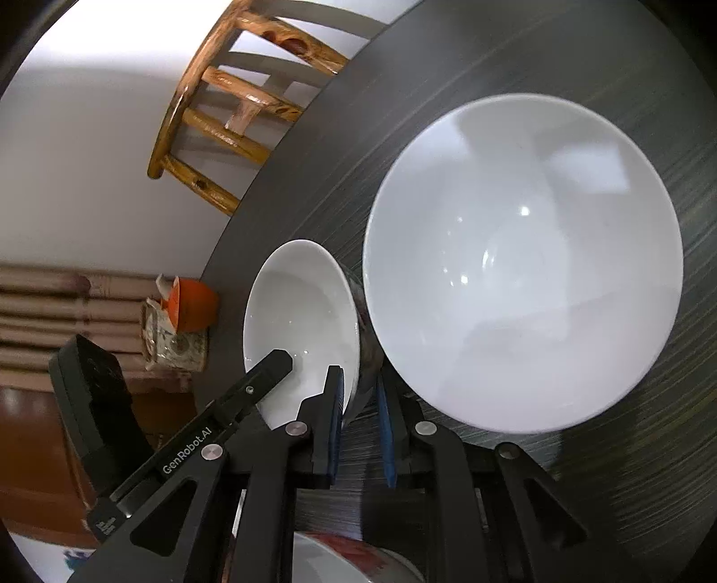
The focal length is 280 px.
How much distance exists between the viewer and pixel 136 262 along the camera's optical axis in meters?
0.659

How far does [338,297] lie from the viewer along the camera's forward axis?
163 millimetres

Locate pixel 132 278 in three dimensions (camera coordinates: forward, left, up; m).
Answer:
(0.702, 0.757, 0.085)

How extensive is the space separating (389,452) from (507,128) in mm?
116

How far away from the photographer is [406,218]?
0.347ft

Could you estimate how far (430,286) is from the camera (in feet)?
0.348

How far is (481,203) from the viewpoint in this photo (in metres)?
0.100

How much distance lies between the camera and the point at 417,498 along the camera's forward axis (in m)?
0.135

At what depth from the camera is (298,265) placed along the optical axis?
0.159 meters

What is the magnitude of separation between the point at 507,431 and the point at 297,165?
283 mm

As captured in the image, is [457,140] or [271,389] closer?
[457,140]

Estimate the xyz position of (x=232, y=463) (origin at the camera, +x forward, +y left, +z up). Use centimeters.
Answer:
(6.5, 3.6, -4.7)

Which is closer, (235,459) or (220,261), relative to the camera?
(235,459)

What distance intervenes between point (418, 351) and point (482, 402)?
0.095 feet

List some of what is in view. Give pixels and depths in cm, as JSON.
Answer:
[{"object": "large bowl", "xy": [523, 260], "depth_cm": 9.8}]

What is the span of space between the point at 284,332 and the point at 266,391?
0.041 meters

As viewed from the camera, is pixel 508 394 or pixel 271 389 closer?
pixel 508 394

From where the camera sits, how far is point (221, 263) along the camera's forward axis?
39.6 cm
